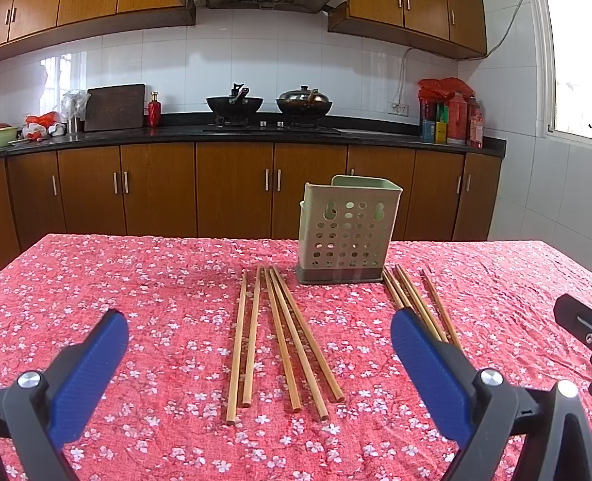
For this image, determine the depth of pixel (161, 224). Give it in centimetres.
149.2 centimetres

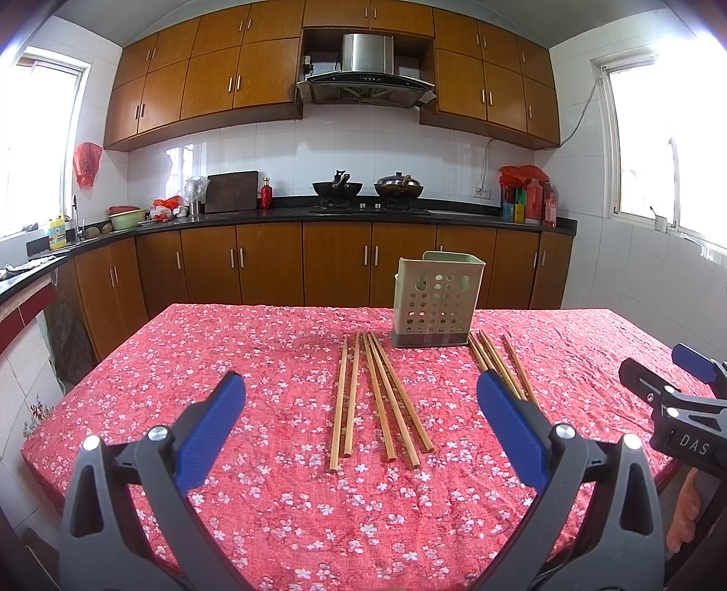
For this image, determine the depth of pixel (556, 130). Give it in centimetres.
152.6 centimetres

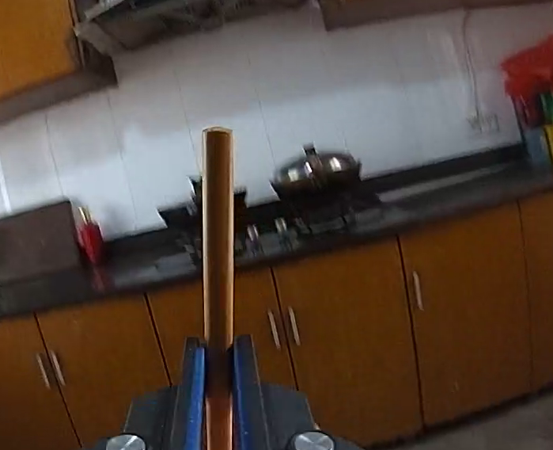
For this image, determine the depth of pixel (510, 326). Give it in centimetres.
142.4 centimetres

